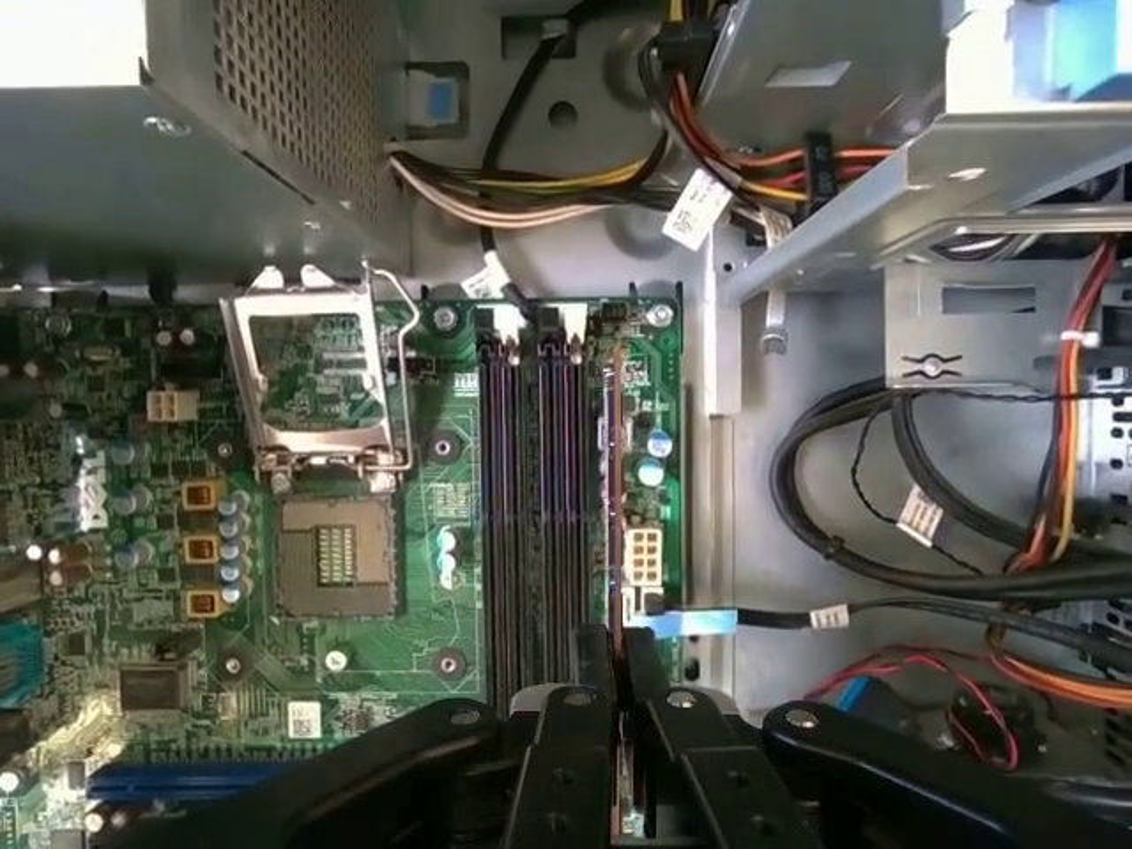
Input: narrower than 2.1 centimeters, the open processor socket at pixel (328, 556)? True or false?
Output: False.
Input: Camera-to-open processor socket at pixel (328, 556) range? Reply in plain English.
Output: 23.8 centimeters or so.
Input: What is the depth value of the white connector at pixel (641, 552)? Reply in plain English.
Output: It's 22.8 centimeters away.
